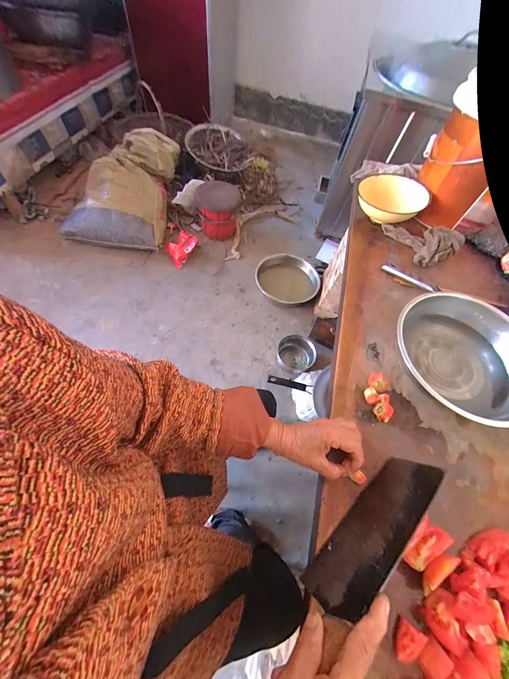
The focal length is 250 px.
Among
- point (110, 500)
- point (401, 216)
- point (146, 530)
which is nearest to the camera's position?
point (110, 500)

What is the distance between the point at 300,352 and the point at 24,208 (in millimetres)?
1665

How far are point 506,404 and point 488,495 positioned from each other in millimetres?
148

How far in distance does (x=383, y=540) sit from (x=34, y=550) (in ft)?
1.05

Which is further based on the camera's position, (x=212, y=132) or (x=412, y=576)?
(x=212, y=132)

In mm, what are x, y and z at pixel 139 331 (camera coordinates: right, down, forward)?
(-515, -38, 1115)

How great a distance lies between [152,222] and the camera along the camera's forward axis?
124.3 centimetres

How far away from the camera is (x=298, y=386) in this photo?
3.261 feet

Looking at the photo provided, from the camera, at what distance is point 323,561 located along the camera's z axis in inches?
11.96

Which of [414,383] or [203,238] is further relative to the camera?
[203,238]

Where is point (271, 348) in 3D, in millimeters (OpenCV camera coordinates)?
(78, 42, 1155)

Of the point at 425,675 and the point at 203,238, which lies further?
the point at 203,238

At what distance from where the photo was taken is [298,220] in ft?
5.44

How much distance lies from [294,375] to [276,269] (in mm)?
590

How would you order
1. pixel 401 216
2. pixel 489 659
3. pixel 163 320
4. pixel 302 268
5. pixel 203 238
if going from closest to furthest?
pixel 489 659, pixel 401 216, pixel 163 320, pixel 302 268, pixel 203 238

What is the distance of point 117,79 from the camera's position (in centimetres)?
163.2

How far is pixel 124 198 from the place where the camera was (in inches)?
46.68

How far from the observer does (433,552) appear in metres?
0.31

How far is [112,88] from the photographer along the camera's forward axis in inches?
62.02

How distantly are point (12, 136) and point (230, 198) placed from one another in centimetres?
102.3

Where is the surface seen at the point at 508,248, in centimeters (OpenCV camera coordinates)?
(62.1, -22.3, 60.8)

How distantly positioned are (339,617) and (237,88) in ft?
9.16

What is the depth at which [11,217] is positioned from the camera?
1315 millimetres
